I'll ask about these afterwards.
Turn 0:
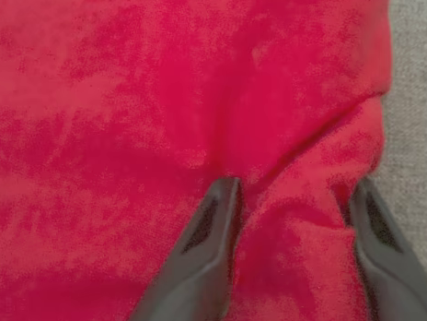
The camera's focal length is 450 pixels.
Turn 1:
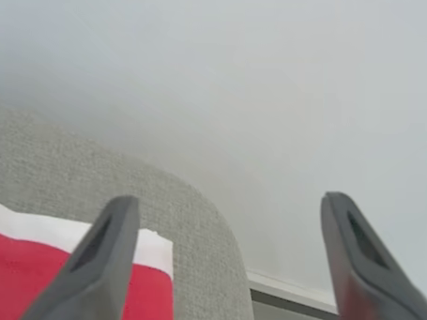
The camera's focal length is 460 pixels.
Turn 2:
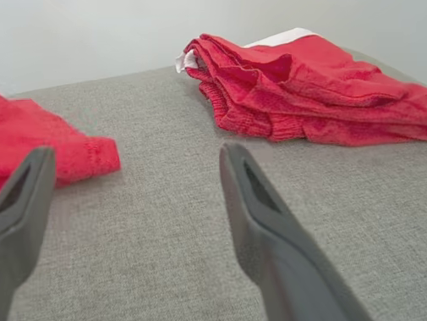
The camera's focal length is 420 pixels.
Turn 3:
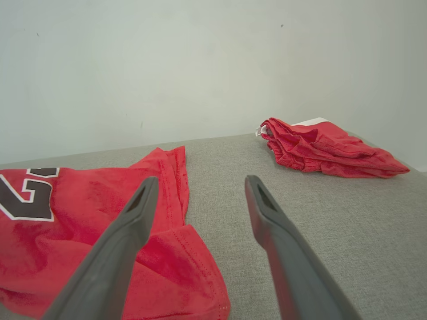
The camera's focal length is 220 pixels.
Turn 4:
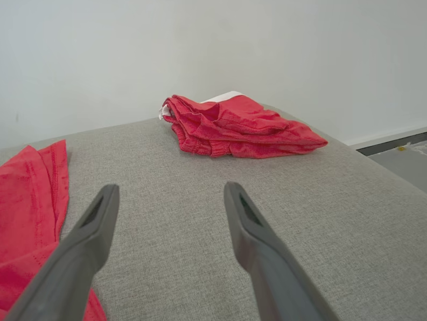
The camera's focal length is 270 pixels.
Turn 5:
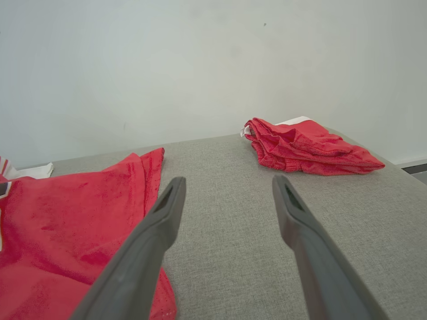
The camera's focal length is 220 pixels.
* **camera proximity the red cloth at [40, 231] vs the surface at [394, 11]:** the red cloth at [40, 231]
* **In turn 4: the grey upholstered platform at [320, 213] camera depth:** 9 inches
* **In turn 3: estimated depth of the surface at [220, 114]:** 24 inches
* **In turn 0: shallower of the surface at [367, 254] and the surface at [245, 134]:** the surface at [367, 254]
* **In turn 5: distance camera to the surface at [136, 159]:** 13 inches
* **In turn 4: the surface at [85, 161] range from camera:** 12 inches
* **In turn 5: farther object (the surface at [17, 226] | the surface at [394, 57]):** the surface at [394, 57]
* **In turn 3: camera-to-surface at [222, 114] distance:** 24 inches
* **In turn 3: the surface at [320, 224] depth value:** 9 inches
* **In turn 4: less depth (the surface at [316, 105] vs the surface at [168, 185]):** the surface at [168, 185]
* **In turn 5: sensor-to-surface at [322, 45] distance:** 21 inches
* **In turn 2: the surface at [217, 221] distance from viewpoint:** 9 inches
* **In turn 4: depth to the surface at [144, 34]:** 21 inches
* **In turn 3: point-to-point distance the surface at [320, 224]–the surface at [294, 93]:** 18 inches
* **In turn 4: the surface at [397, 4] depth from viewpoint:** 28 inches
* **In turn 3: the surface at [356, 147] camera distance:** 11 inches
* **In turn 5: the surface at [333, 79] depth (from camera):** 23 inches
